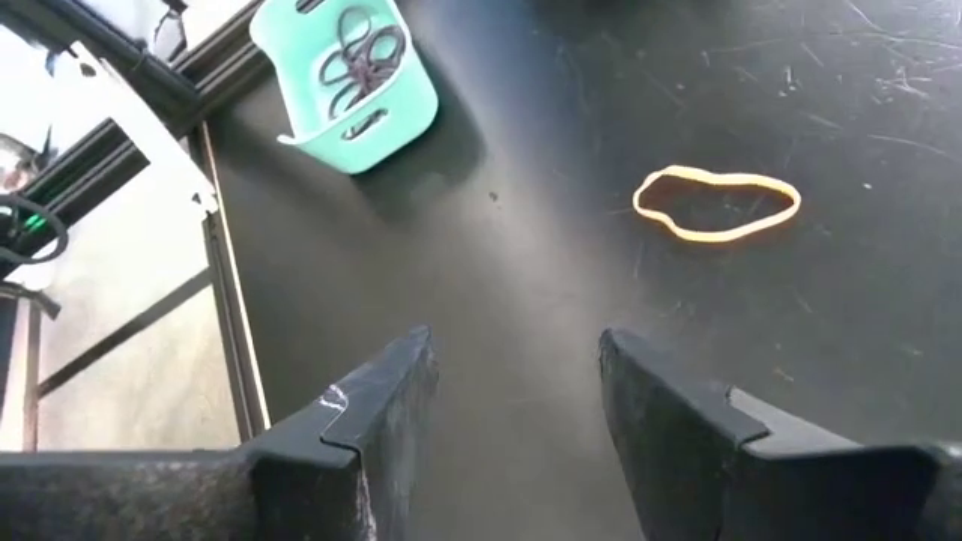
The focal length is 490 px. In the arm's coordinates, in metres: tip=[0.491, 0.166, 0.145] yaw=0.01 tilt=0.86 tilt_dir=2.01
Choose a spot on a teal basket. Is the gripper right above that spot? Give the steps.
Teal basket: at (295, 36)
Where the gripper would land: (635, 418)
Gap right in the image ≈ -0.212 m
Gap up in the image ≈ 0.284 m
Image right, in the arm's axes = (cos(yaw), sin(yaw)) = (cos(0.01), sin(0.01)) = (1.000, 0.010)
Image up, in the arm's axes = (-sin(yaw), cos(yaw)) = (-0.010, 1.000)
Move = gap right * image right + gap up * image up = -0.212 * (1.000, 0.010) + 0.284 * (-0.010, 1.000) = (-0.215, 0.282) m
Goal = tip + move = (0.491, 0.166) + (-0.215, 0.282) = (0.276, 0.448) m
Distance to move = sqrt((-0.215)^2 + 0.282^2) = 0.355 m
Lined up (within 0.02 m)? 0.355 >= 0.02, so no
